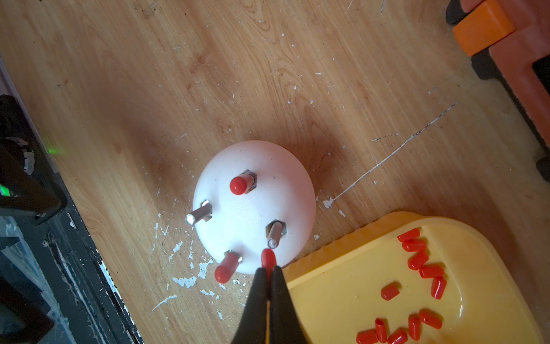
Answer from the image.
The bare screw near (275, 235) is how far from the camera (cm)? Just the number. 12.8
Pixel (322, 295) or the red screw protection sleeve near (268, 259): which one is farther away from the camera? pixel (322, 295)
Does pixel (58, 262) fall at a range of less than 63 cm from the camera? Yep
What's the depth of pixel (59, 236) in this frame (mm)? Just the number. 318
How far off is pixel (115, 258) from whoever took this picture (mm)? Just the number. 302
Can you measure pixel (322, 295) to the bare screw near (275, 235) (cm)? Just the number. 17.9
